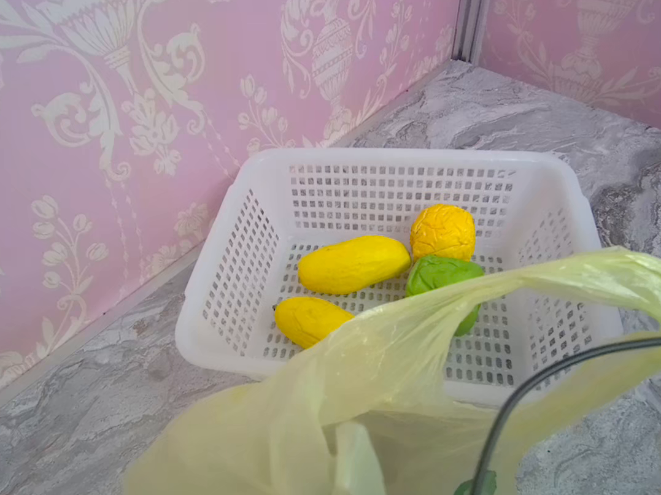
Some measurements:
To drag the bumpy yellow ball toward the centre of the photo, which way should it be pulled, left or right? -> left
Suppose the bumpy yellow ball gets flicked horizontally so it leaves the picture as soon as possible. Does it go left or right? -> right
